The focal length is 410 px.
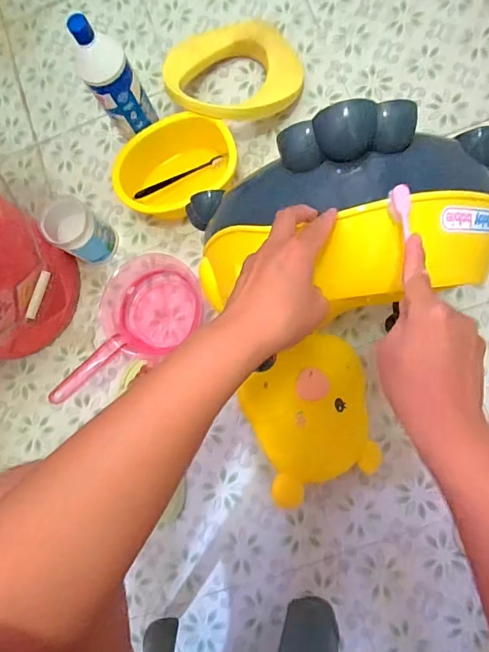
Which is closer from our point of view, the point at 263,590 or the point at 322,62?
the point at 263,590

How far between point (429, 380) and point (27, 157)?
2.928ft

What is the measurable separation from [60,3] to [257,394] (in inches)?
36.99

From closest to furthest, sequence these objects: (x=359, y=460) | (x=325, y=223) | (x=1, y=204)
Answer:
(x=325, y=223) → (x=1, y=204) → (x=359, y=460)

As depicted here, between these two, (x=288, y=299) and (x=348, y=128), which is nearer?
(x=288, y=299)

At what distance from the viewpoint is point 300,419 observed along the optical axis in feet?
1.942

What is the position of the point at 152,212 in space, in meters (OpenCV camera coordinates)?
(-0.169, -0.208, 0.759)

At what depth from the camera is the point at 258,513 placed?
2.255 feet

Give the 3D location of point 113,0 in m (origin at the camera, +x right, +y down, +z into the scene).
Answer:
(-0.274, -0.681, 0.864)

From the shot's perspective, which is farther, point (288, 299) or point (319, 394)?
point (319, 394)

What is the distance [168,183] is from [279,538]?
2.144 ft

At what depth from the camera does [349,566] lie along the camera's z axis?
66.7cm

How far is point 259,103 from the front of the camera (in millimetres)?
770

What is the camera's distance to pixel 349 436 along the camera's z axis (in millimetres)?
622

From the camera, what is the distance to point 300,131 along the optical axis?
1.229 feet

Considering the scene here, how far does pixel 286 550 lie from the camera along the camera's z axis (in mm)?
677

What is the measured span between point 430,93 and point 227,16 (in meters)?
0.434

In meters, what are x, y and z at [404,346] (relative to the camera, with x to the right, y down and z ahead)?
(0.106, 0.014, 0.275)

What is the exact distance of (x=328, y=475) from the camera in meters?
0.594

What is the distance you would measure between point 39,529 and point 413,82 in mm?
885

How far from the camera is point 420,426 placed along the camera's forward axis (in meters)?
0.258

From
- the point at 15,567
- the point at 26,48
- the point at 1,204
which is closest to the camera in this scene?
the point at 15,567

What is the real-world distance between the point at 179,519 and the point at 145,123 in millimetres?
679
